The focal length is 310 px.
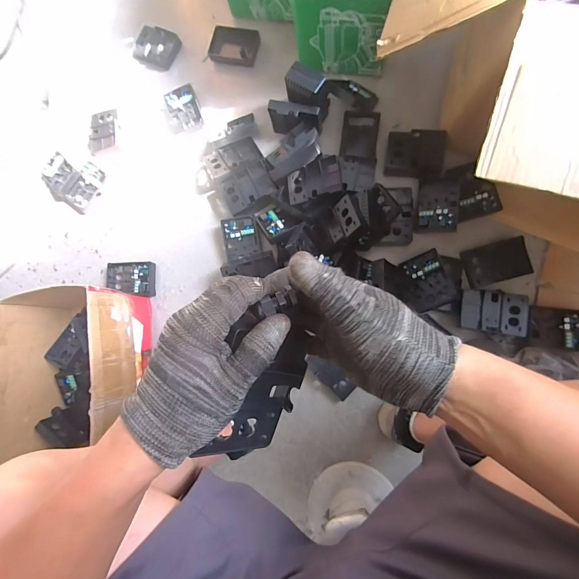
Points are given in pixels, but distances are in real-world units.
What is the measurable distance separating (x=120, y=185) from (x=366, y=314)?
0.844 meters

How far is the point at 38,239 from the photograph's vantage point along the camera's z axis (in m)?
0.847

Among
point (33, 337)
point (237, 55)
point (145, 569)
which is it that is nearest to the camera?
point (145, 569)

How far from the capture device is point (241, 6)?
0.791 meters

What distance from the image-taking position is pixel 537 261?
0.666m

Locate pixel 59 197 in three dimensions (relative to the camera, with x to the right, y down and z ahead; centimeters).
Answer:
(-62.8, -25.1, 83.9)

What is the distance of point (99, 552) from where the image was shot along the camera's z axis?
20.6 cm

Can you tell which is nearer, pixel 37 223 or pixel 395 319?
pixel 395 319

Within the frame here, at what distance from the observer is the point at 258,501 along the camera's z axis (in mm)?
452

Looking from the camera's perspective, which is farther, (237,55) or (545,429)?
(237,55)

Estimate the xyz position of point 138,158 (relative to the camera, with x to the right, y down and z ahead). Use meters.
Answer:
(-0.400, -0.347, 0.815)

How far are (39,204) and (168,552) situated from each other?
93.1 cm

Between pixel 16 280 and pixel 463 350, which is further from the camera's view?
pixel 16 280

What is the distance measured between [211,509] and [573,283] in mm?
796

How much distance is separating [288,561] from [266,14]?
1120 mm

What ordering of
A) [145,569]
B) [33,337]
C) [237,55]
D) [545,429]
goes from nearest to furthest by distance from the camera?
[545,429] → [145,569] → [33,337] → [237,55]

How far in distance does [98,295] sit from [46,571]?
1.691 ft

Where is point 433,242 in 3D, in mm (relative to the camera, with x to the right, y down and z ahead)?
(331, -109, 704)

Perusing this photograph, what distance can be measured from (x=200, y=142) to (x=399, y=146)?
49.9cm

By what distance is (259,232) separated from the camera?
2.400 feet

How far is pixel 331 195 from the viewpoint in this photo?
671 mm

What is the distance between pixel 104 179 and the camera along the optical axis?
80.6 cm

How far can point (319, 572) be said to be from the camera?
35.2cm
